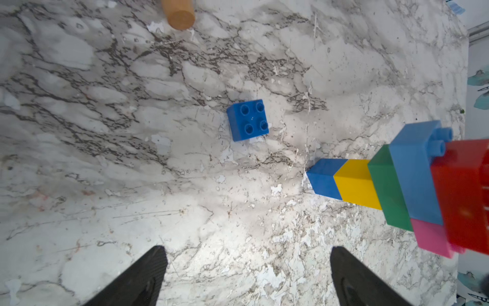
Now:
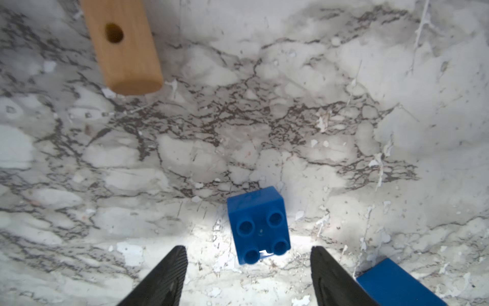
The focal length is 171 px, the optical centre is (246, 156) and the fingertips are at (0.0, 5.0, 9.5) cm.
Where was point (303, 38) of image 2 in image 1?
[261, 21]
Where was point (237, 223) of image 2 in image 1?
[240, 107]
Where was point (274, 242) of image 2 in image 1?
[261, 122]
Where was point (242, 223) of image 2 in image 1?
[243, 107]
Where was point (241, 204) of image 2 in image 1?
[239, 104]
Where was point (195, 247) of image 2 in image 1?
[207, 142]
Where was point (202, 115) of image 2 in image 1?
[209, 53]
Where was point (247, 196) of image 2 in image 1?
[240, 104]
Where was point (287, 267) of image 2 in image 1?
[265, 161]
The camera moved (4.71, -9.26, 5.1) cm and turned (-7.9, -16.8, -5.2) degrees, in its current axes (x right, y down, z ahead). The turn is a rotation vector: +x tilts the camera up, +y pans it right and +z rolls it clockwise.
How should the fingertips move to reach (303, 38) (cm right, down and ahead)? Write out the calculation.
Match in image 1: (261, 21)
Lens distortion: small, but non-square pixels can throw off triangulation
Depth ≈ 10.4 cm
Right of the camera ≈ 3.4 cm
Down from the camera ≈ -6.7 cm
From the fingertips = (right, down, depth) − fingertips = (3.4, -6.7, 10.4) − (0.0, 5.0, 9.5) = (3.4, -11.7, 0.9) cm
Is that point where the fingertips would close? no
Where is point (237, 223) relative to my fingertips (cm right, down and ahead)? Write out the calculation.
Match in image 1: (240, 107)
Lens distortion: small
Corrected for the turn = (240, 107) rotated by (7.9, 16.8, 5.2) degrees = (298, 80)
Parallax in y = 80 − 223 = -143 px
Pixels from centre = 80 − 156 = -76 px
Depth = (focal length × move down − pixels from centre × move ahead) ÷ parallax = (171 × (-9.26) − (-76) × 5.1) ÷ (-143) = (-1583.46 − (-387.6)) ÷ (-143) = -1195.86 ÷ (-143) = 8.4 cm
Right of the camera ≈ -0.4 cm
Down from the camera ≈ 3.1 cm
From the fingertips = (right, down, depth) − fingertips = (-0.4, 3.1, 8.4) − (0.0, 5.0, 9.5) = (-0.4, -1.9, -1.1) cm
Is that point where the fingertips would close? no
